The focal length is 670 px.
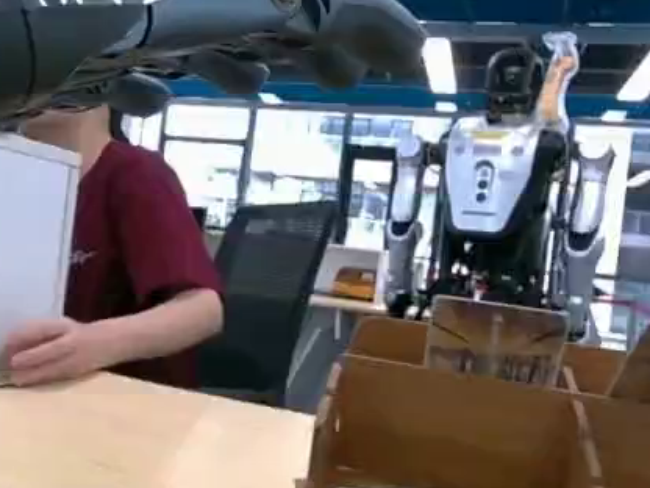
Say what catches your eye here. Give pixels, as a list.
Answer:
- box (575,471)

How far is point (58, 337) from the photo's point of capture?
63.2 cm

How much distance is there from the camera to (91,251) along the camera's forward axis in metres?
0.837

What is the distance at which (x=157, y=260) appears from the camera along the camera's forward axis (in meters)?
0.807

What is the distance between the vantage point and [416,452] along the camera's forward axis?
0.284 meters

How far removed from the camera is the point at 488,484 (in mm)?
281

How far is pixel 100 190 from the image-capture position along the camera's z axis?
84.9cm

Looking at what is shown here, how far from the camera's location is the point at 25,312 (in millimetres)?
674
